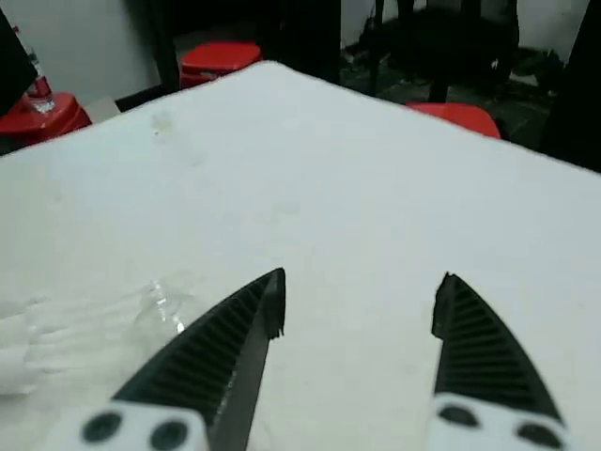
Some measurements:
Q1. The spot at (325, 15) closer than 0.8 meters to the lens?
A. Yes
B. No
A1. B

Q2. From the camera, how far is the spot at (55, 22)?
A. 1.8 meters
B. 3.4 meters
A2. A

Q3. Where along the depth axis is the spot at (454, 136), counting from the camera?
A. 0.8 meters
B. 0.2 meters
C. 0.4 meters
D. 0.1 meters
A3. C

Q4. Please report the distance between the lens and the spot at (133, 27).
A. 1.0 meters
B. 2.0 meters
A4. B

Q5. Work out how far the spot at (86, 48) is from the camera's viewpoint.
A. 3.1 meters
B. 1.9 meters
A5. B

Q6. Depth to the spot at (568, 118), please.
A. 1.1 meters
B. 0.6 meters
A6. A

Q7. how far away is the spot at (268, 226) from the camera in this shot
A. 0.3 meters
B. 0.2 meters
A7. A

